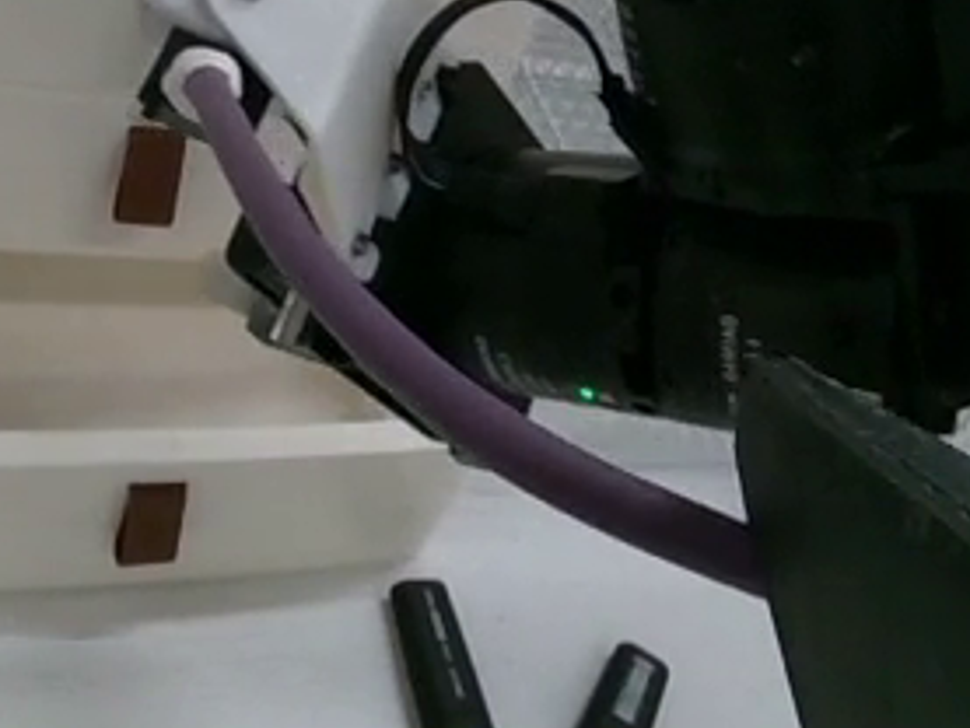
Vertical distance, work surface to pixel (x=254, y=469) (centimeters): 7.2
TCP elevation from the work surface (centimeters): 32.9
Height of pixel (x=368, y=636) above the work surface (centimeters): 0.0
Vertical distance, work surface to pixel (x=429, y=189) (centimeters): 26.4
